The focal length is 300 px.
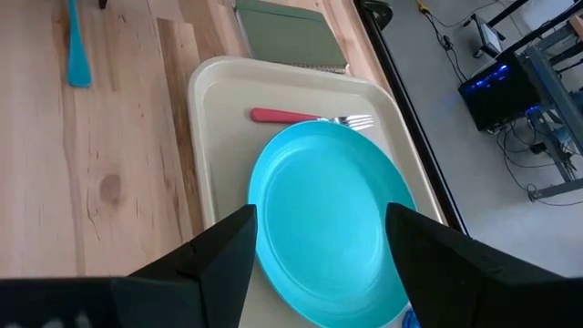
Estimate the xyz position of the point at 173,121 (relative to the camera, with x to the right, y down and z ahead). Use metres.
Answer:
(-0.139, -0.045, 0.325)

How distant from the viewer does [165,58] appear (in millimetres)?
350

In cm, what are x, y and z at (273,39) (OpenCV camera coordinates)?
(-3.8, -18.7, 44.5)

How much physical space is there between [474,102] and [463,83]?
0.24m

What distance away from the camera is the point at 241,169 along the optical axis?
34.2cm

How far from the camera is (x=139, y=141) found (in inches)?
11.76

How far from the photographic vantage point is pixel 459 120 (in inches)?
94.88

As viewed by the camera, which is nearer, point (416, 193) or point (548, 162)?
point (416, 193)

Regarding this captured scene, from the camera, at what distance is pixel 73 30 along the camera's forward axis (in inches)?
12.16

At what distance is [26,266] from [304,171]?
272 mm

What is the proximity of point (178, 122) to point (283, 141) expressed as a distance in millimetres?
122

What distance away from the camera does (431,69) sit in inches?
99.24

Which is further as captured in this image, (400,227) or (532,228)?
(532,228)

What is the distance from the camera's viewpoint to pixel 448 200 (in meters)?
0.49

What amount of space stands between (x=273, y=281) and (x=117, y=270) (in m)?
0.14

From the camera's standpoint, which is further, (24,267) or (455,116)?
(455,116)

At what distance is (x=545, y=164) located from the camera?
9.143 feet

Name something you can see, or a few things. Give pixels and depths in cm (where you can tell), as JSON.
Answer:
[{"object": "plate", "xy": [332, 219], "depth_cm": 37.0}, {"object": "tray", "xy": [214, 173], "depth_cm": 32.4}, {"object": "fork", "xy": [310, 117]}]
